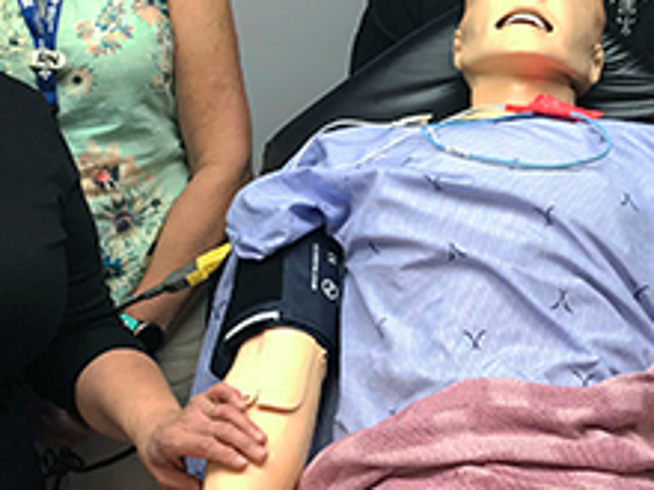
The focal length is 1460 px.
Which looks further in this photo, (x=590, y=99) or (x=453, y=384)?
(x=590, y=99)

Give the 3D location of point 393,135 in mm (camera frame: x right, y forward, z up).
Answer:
(83, 1797, 136)

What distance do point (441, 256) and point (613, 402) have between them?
0.90 ft

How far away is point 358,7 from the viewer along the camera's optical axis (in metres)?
2.91

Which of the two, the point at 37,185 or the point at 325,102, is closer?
the point at 37,185

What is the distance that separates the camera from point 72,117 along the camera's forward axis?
193 cm

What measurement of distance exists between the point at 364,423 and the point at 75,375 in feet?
1.23

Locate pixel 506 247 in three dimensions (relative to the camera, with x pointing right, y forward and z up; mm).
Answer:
(200, 1604, -3)

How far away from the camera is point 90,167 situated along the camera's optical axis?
6.41 feet

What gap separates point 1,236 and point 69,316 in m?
0.21

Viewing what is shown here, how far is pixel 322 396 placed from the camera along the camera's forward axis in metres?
1.68

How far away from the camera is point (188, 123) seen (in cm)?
201

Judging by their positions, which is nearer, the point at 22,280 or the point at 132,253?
the point at 22,280

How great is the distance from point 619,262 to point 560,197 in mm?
100

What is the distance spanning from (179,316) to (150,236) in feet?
0.40

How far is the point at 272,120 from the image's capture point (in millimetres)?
2995

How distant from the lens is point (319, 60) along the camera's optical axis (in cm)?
294

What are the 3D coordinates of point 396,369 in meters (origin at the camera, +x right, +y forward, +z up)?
(0.08, 1.57, -0.13)

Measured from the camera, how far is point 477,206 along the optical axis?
5.44 feet

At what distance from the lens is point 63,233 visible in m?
1.68

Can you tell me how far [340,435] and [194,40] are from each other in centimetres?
63
